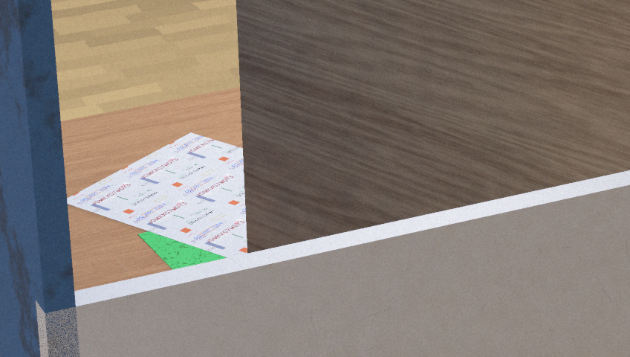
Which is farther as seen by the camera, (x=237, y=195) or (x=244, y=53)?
(x=237, y=195)

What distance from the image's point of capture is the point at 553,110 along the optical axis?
6.174 ft

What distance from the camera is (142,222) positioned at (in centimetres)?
245.7

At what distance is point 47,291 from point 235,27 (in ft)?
11.34

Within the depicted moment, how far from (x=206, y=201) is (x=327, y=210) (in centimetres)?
40.3

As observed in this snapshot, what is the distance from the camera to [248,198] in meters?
2.18

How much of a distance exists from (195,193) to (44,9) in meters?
1.11

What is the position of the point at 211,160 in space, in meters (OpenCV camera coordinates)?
(-0.112, -0.020, 2.588)

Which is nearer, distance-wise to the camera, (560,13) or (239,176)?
(560,13)

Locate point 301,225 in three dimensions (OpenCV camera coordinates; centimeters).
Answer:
(-1.2, 4.2, 214.2)

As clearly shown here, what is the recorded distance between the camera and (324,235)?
2.12 meters

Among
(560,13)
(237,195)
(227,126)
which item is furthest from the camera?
(227,126)

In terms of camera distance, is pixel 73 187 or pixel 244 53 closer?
pixel 244 53

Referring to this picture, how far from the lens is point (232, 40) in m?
4.85

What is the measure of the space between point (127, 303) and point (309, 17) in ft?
1.94

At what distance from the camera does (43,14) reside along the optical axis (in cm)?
140.6

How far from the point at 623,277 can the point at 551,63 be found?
26.5cm

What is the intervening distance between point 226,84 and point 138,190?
2133mm

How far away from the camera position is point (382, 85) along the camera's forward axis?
79.06 inches

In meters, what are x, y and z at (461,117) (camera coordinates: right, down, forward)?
(0.120, -0.049, 1.956)

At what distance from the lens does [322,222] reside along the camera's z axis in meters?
2.12

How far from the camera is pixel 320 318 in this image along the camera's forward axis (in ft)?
5.14

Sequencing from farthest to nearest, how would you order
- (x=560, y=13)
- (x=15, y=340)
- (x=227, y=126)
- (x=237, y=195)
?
(x=227, y=126) > (x=237, y=195) > (x=560, y=13) > (x=15, y=340)
